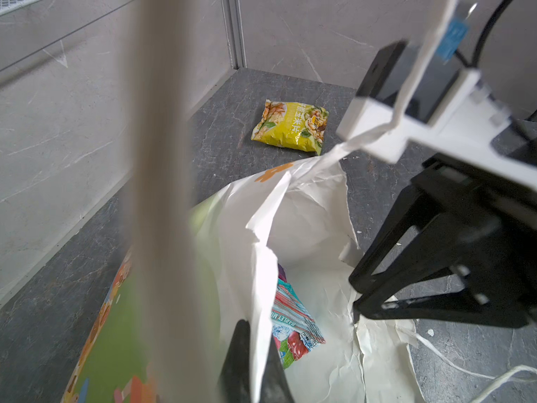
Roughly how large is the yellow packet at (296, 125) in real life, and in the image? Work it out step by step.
Physical size: about 13.1 cm
Endpoints: (261, 119), (323, 131)
Apparent size = sqrt((323 - 261)^2 + (131 - 119)^2) = 63 px
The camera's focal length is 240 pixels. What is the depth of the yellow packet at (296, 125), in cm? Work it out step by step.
Depth = focal length * physical size / apparent size = 240 * 13.1 / 63 = 49.9 cm
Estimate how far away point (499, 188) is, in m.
0.117
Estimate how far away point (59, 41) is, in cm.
35.5
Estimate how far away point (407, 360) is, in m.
0.268
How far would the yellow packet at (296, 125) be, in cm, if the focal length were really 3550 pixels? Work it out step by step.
Depth = focal length * physical size / apparent size = 3550 * 13.1 / 63 = 738.2 cm
